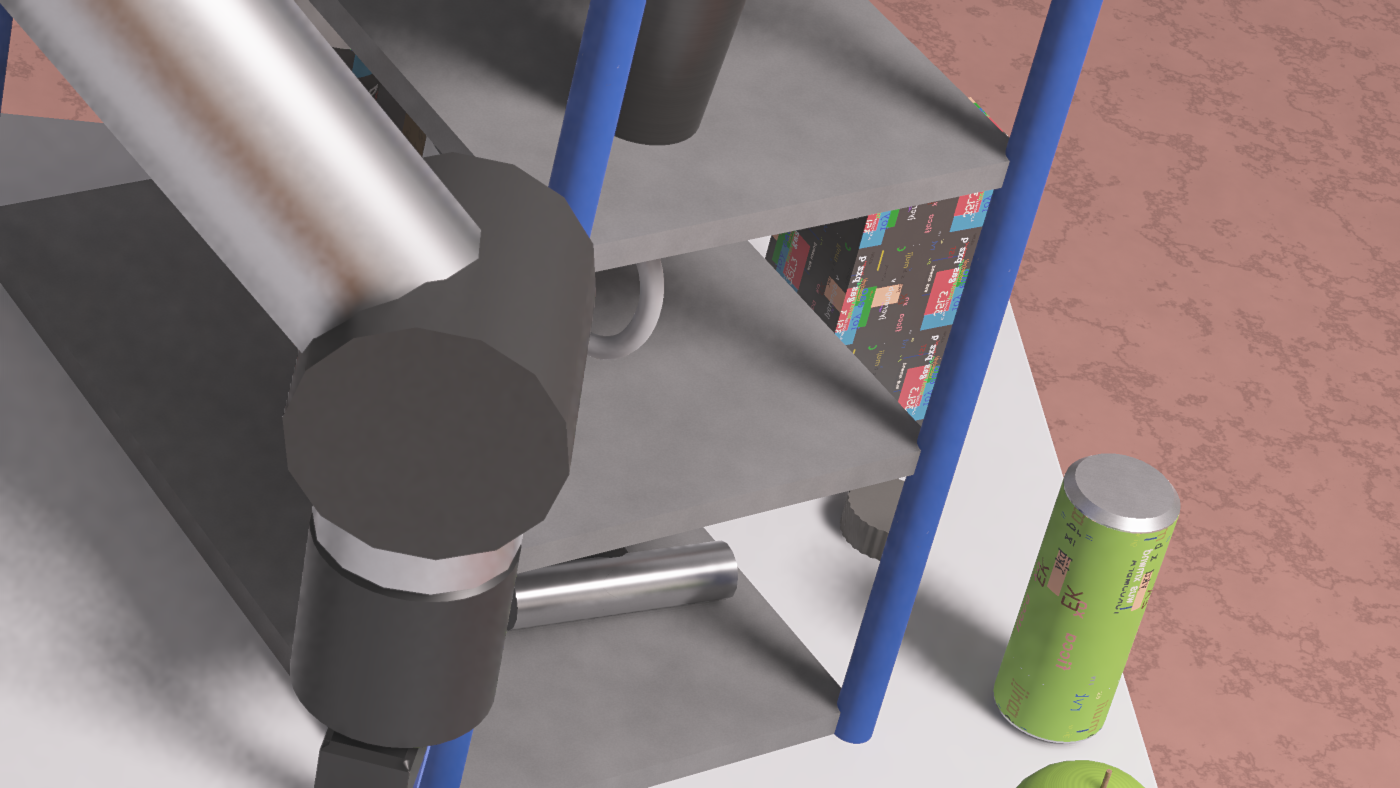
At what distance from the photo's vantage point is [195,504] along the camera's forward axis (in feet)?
6.21

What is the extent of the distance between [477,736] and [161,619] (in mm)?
154

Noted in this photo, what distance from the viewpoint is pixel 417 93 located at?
1643mm

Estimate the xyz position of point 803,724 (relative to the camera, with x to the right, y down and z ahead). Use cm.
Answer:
(4.6, 14.7, 186.0)

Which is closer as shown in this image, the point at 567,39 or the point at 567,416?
the point at 567,416

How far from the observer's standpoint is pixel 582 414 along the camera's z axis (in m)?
1.75

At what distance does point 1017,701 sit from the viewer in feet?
6.22

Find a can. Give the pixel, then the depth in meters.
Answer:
(1086,597), 1.849 meters

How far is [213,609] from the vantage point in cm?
185.8

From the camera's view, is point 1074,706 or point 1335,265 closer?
point 1074,706

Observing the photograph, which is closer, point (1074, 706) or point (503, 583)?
point (503, 583)

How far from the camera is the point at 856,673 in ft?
6.08

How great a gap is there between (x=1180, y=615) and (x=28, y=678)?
185.4cm

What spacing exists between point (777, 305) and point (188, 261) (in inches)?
13.45

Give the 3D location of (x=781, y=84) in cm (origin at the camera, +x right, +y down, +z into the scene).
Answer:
(3.3, -12.5, 170.1)

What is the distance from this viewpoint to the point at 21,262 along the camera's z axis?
2006mm

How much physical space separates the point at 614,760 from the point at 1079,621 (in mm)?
217

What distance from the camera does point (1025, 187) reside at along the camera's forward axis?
1.69 metres
